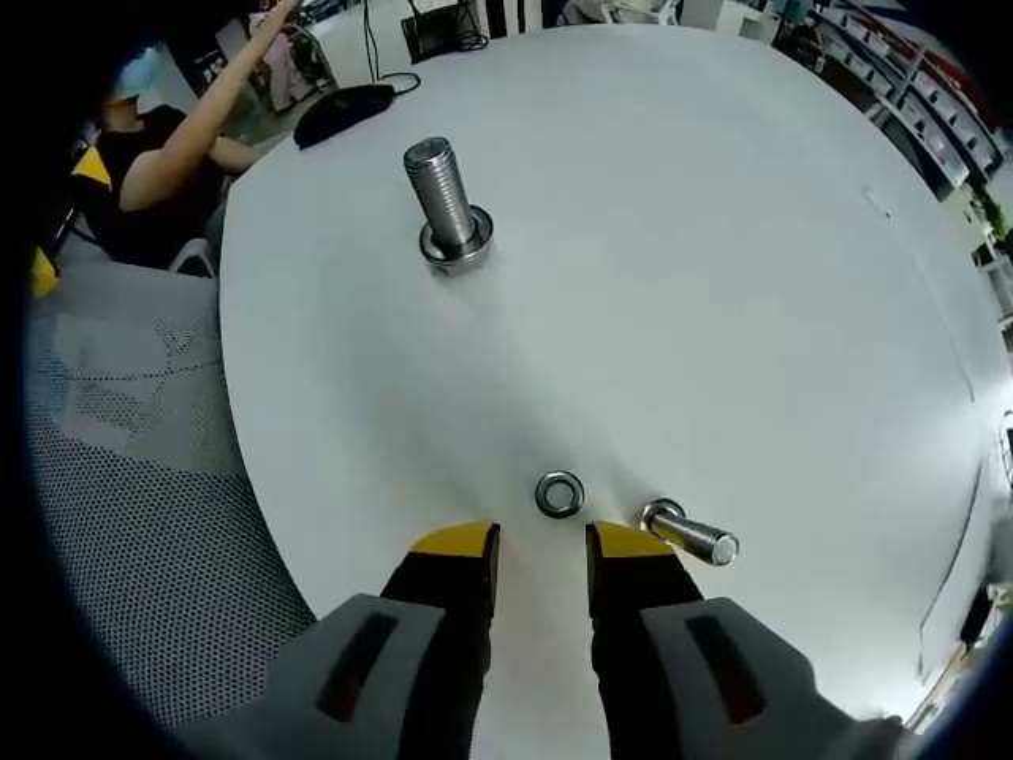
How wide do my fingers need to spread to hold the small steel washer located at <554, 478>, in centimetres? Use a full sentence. For the small steel washer located at <554, 478>, the width is 1.9 cm.
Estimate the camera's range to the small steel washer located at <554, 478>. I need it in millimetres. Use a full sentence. Seen from the camera, the small steel washer located at <554, 478> lies at a depth of 131 mm.
